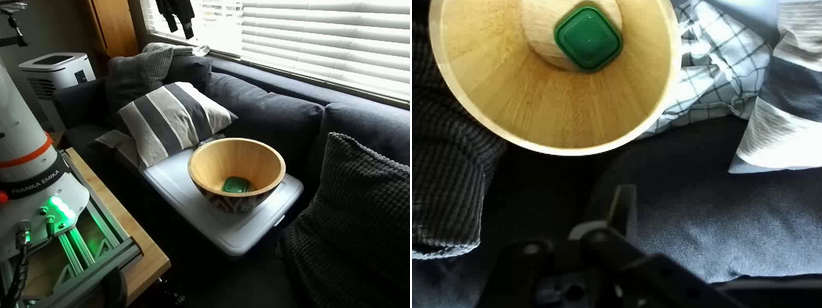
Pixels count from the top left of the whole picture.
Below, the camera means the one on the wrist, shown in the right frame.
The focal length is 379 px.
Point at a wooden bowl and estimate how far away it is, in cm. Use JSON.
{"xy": [574, 106], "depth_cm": 61.6}
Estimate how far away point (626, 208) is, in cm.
13.5
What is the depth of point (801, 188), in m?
0.625
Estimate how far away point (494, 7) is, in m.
0.527
